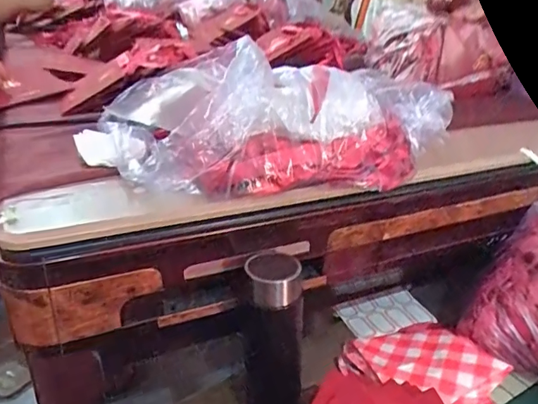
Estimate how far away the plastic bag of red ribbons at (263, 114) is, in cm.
53.7
